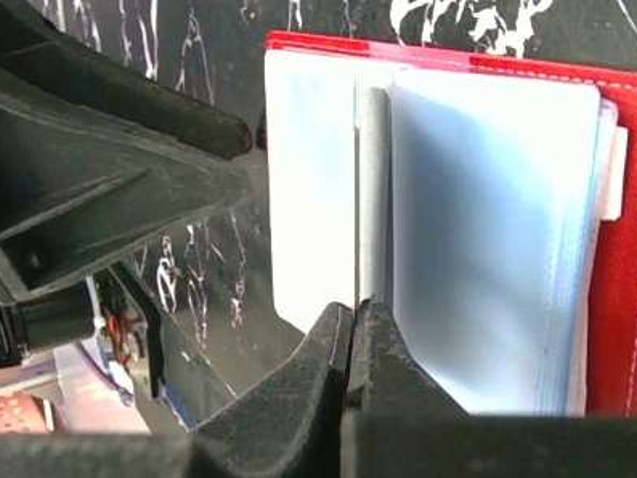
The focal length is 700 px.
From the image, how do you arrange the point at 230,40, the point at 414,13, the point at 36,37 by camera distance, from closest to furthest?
1. the point at 414,13
2. the point at 36,37
3. the point at 230,40

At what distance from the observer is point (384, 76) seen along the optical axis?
183 mm

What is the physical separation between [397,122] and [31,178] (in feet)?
0.378

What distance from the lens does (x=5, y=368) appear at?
46.8 cm

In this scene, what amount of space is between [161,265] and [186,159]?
0.651ft

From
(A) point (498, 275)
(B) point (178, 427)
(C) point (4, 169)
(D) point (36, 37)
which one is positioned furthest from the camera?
(B) point (178, 427)

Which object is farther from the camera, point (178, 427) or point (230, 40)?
point (178, 427)

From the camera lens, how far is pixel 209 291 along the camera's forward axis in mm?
352

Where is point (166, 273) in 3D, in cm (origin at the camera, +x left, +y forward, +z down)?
(8.5, 40.6, 2.0)

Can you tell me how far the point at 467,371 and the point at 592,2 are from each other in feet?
0.302

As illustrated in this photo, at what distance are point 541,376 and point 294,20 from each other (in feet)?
0.473

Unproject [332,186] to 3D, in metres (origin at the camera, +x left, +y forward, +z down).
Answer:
(-0.005, 0.211, -0.016)

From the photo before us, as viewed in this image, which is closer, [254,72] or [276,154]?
[276,154]

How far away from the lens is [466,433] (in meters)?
0.033

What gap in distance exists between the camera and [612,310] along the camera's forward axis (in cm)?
13.9

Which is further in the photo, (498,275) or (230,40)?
(230,40)

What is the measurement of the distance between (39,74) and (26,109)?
0.046 m

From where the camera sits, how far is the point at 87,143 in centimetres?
21.8

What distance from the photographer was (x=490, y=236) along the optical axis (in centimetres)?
15.9

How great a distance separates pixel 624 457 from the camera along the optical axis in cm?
3.1

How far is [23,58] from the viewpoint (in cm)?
24.5

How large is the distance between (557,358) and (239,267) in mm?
189

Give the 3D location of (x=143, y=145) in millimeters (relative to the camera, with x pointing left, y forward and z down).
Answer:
(53, 219, -29)
